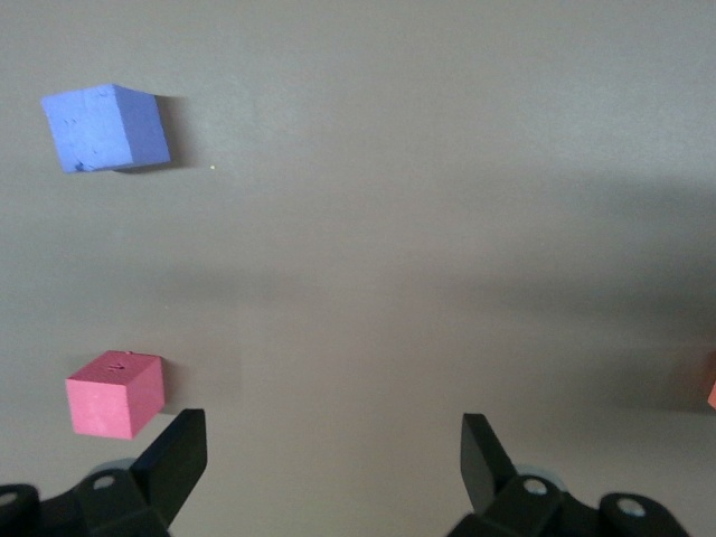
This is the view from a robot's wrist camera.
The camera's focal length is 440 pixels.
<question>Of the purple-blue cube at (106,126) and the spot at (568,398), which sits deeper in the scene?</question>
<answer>the spot at (568,398)</answer>
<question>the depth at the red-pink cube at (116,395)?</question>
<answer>40.0cm</answer>
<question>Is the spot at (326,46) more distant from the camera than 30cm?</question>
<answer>yep</answer>
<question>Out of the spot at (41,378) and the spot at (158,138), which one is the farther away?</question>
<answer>the spot at (41,378)</answer>
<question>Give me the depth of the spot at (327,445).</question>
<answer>46.1cm</answer>
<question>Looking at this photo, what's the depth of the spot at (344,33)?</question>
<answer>35.3cm</answer>
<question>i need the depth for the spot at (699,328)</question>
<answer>38.8cm</answer>
